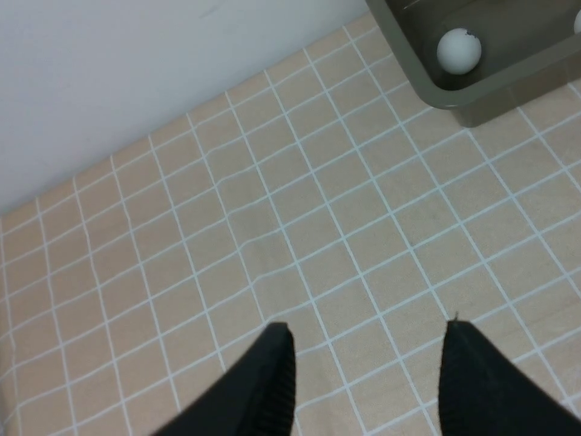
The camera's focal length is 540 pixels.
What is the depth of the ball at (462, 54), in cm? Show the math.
True span ≈ 3.9 cm
Edge pixels: (441, 38), (475, 65)
Apparent span = √((475 − 441)² + (65 − 38)²) = 43 px
Depth = focal length × true span / apparent span = 540 × 3.9 / 43 = 49.0 cm
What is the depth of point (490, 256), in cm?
44.5
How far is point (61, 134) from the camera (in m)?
0.564
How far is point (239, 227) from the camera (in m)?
0.519
